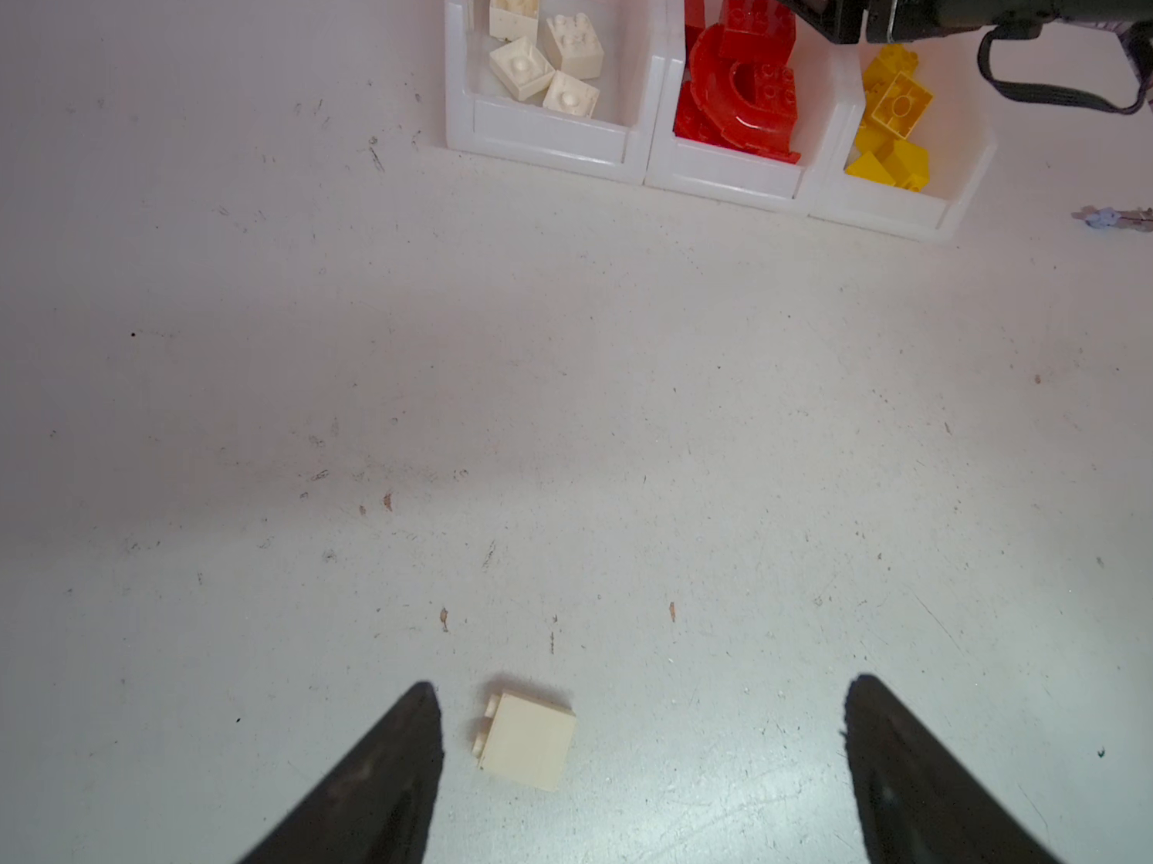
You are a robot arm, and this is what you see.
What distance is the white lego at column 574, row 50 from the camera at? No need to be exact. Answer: About 0.35 m
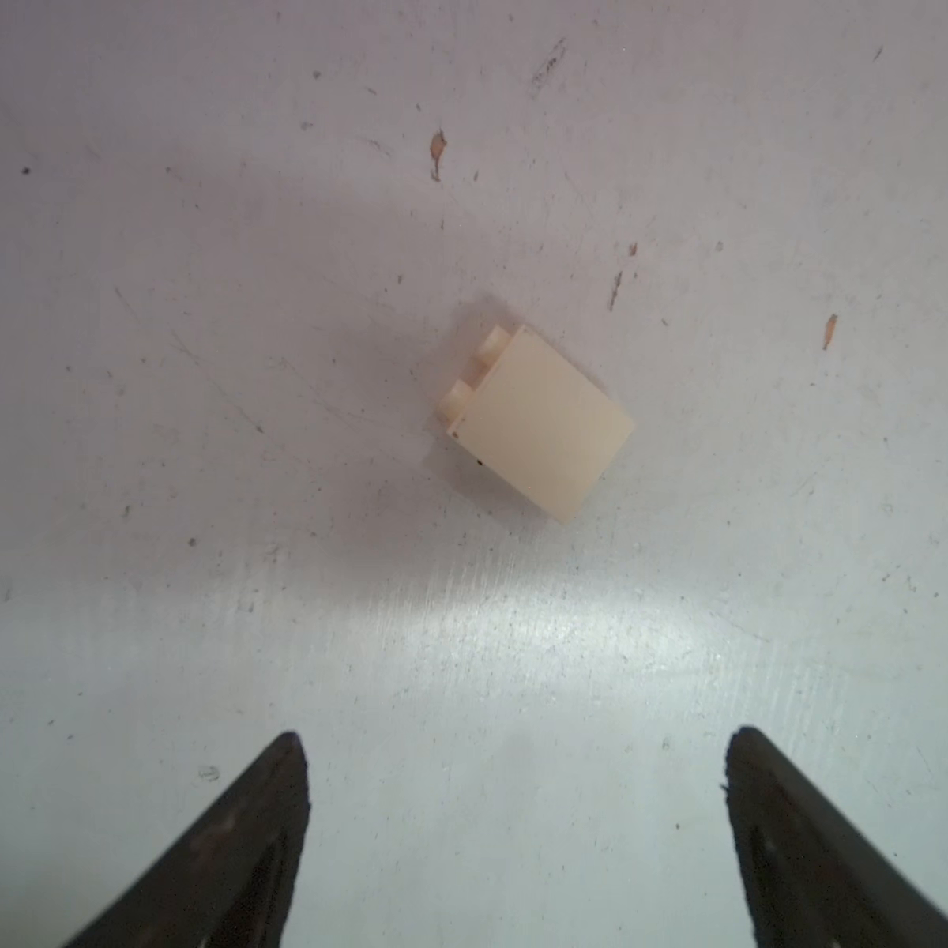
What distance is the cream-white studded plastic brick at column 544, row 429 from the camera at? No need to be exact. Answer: About 0.13 m
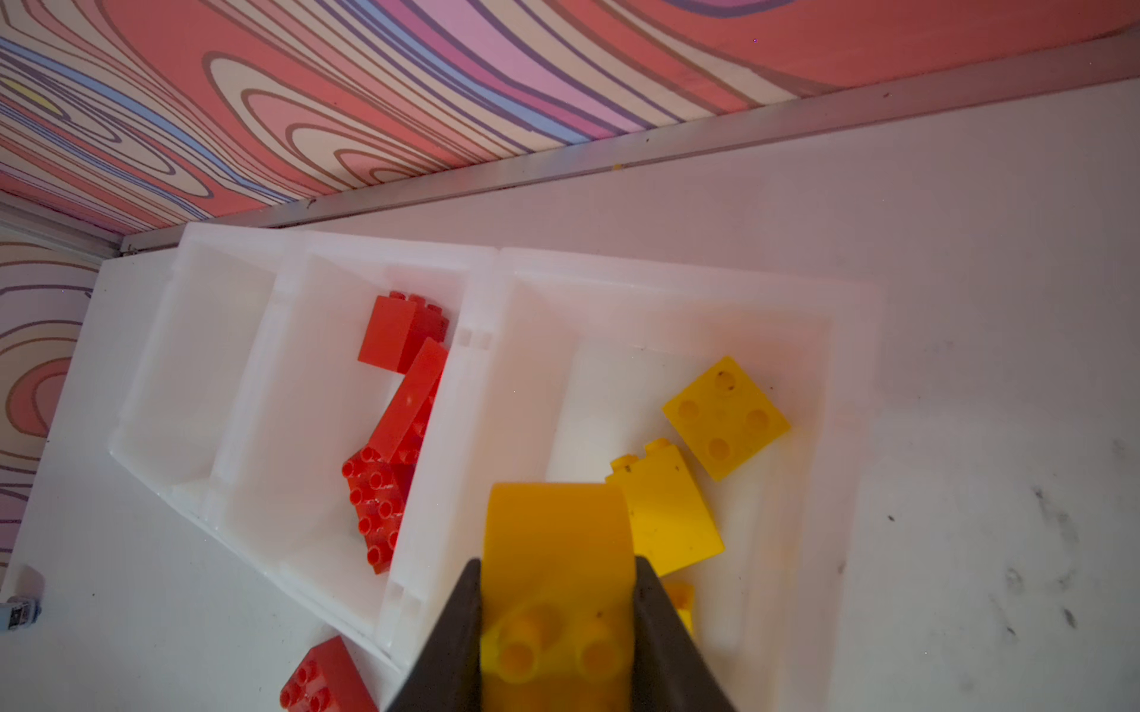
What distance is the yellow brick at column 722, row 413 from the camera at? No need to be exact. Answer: About 0.15 m
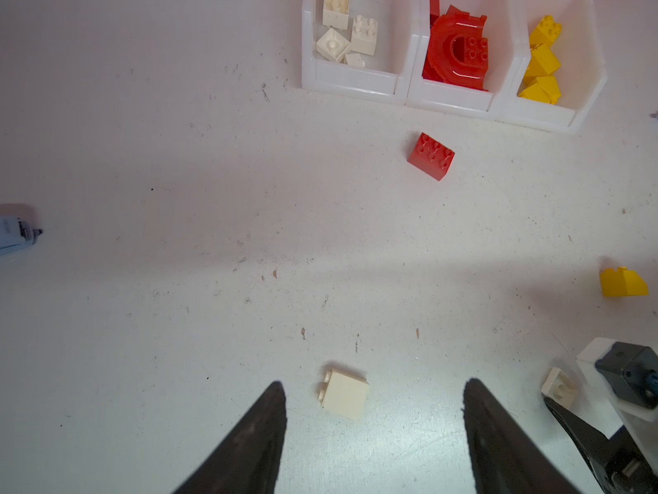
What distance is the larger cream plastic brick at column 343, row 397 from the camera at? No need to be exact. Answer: About 0.26 m
